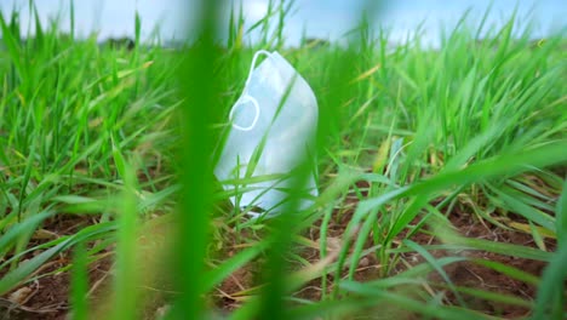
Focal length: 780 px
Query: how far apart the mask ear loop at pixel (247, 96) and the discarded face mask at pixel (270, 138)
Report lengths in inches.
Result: 1.8
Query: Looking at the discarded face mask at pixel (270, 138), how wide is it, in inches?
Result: 3.3
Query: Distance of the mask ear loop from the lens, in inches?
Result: 29.2
